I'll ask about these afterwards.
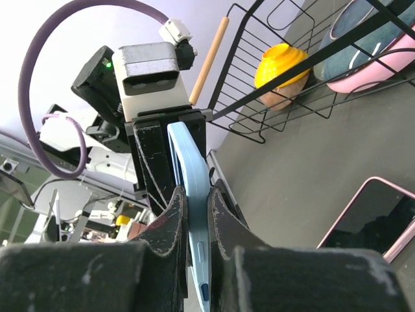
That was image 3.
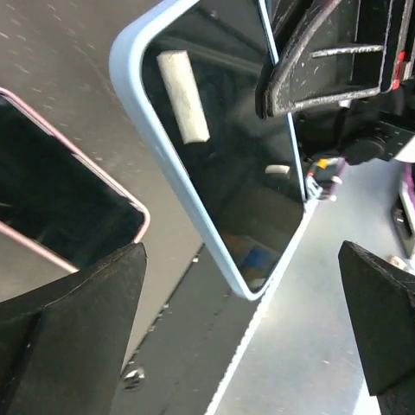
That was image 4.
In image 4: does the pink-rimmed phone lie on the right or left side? Left
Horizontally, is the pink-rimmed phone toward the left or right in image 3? Right
